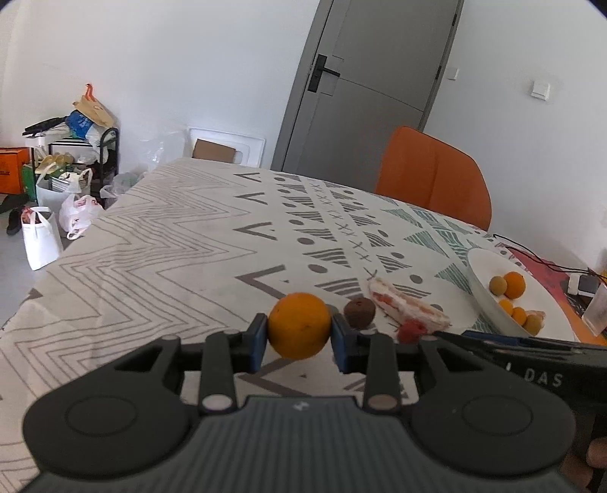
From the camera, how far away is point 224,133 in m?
1.50

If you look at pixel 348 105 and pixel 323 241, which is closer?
pixel 323 241

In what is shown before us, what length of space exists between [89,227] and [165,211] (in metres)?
0.09

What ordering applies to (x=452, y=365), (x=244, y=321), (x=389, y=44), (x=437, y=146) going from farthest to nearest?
(x=389, y=44)
(x=437, y=146)
(x=244, y=321)
(x=452, y=365)

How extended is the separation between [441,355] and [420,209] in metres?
0.53

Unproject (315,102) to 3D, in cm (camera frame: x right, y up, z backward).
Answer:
(8.6, 87.3, -147.1)

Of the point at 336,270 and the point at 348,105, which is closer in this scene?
the point at 336,270

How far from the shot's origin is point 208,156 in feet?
4.99

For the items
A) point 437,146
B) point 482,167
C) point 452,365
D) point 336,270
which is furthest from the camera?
point 482,167

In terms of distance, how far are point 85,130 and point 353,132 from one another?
159.8 centimetres

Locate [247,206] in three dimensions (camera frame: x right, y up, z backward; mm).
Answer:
(-64, 56, -337)

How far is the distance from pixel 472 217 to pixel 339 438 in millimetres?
964

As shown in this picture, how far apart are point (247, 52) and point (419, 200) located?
4.079 ft

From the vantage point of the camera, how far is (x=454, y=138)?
4.346ft

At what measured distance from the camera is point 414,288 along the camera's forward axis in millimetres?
285

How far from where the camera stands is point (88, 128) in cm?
112.7

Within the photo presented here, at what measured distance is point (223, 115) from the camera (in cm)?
144.8

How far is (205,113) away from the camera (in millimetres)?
1427

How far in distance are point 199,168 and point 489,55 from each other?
1.62m

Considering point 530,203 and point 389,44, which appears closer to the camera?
point 530,203

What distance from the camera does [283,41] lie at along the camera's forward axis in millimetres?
1245

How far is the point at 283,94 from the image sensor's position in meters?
1.43

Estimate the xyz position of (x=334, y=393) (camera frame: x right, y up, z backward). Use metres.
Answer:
(0.022, -0.088, -0.161)
